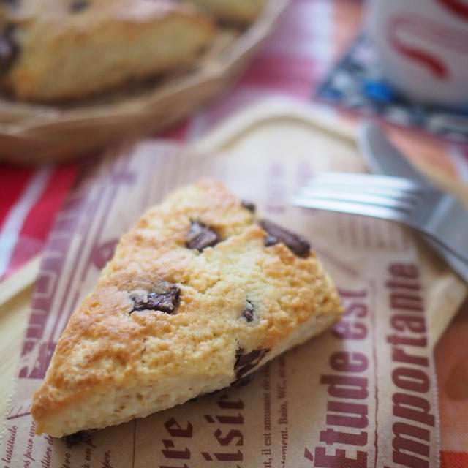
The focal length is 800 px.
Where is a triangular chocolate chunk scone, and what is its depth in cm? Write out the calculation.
Location: (184, 311)
Endpoints: (31, 410), (300, 237)
Span in the image = sqrt((300 - 31)^2 + (410 - 237)^2) = 320 px
Physical span: about 9.1 cm
Distance = focal length * physical span / span in the image = 800 * 9.1 / 320 = 22.8 cm
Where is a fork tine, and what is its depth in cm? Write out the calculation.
Location: (361, 197)
Endpoints: (301, 190), (415, 203)
Span in the image = sqrt((415 - 301)^2 + (203 - 190)^2) = 115 px
Physical span: about 4.0 cm
Distance = focal length * physical span / span in the image = 800 * 4.0 / 115 = 27.8 cm
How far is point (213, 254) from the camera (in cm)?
24.2
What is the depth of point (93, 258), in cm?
26.4
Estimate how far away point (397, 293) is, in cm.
26.4
